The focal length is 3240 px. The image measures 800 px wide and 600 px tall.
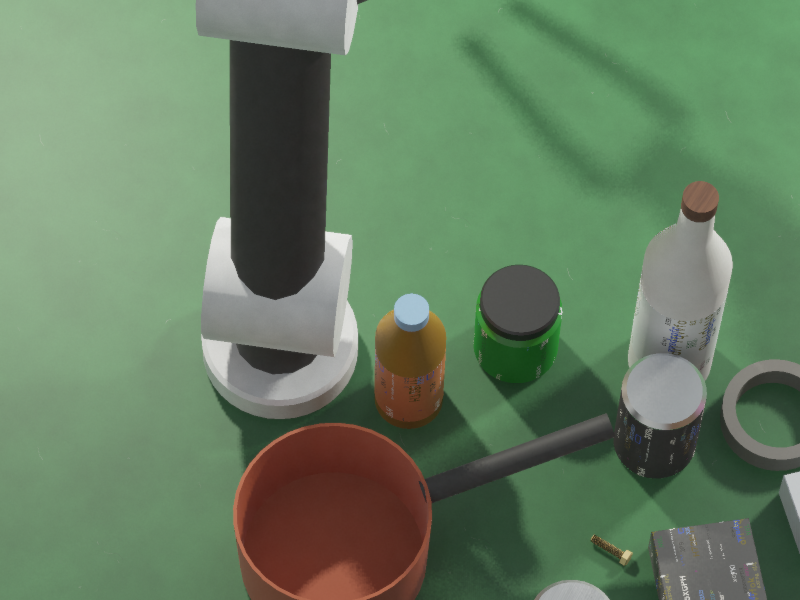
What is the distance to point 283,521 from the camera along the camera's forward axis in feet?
9.371

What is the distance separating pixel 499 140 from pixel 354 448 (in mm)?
375

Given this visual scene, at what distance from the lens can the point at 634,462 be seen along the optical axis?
2864mm

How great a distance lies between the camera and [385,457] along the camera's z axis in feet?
9.258

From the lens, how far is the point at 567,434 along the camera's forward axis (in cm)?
277.2

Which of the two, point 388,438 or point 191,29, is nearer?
point 388,438

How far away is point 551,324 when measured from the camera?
2.852 metres

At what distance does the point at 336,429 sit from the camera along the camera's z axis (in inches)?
110.45

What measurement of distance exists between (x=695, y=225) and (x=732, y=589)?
1.094ft

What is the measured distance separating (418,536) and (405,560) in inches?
1.01

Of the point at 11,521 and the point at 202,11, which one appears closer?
the point at 202,11

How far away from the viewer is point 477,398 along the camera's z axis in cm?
291.9

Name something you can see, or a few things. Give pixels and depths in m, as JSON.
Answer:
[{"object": "bottle", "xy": [409, 364], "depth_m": 2.794}, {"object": "jar", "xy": [517, 324], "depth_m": 2.845}]

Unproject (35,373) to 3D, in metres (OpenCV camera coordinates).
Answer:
(-0.330, 0.066, 2.925)

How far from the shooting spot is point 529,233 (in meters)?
2.998

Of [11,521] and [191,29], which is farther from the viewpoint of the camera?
[191,29]

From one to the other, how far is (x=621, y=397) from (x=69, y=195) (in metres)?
0.569

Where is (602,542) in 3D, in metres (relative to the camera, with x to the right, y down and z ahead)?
(0.178, 0.213, 2.845)
